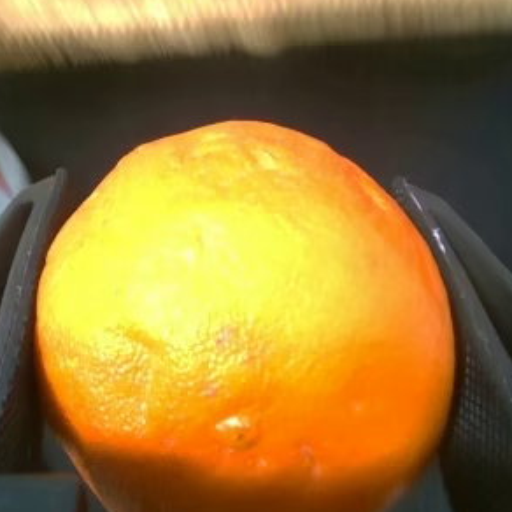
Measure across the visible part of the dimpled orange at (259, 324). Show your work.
Real size: about 6.7 cm
Edge pixels: (37, 324), (453, 324)
Size in pixels = 453 - 37 = 416 px
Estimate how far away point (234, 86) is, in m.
0.23
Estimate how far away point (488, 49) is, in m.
0.22
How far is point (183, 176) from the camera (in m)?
0.09
